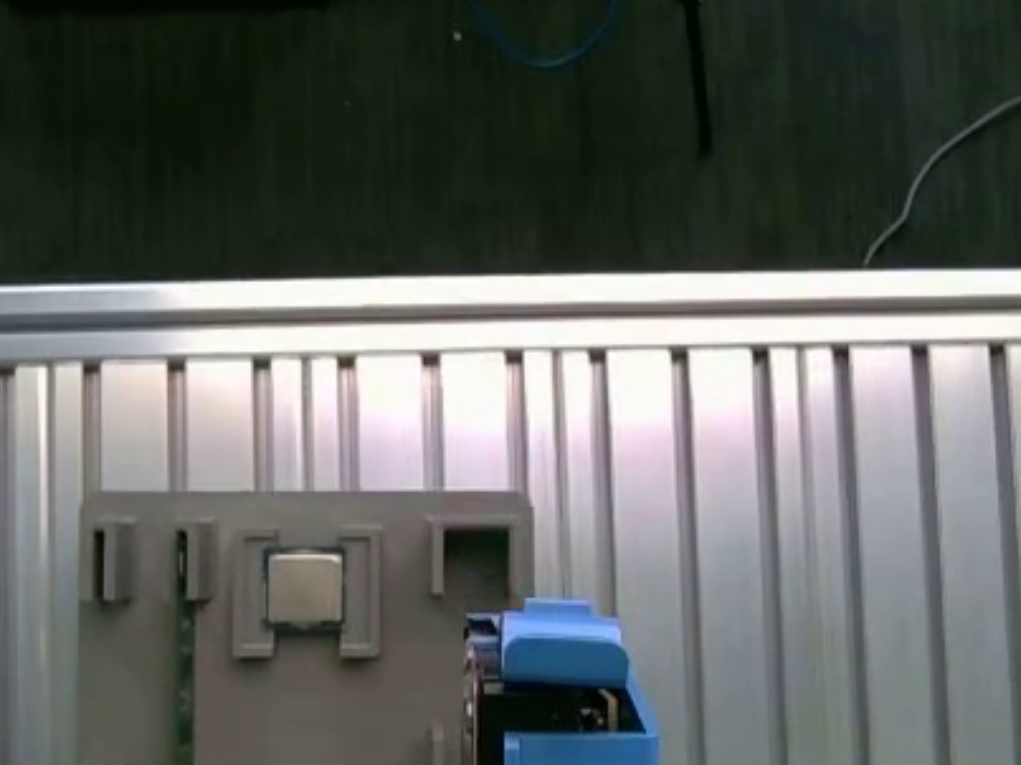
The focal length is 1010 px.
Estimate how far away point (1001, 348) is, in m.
0.490
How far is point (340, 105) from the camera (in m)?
1.301
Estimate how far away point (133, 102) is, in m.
1.287
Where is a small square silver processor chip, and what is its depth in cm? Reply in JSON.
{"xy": [300, 576], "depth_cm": 44.1}
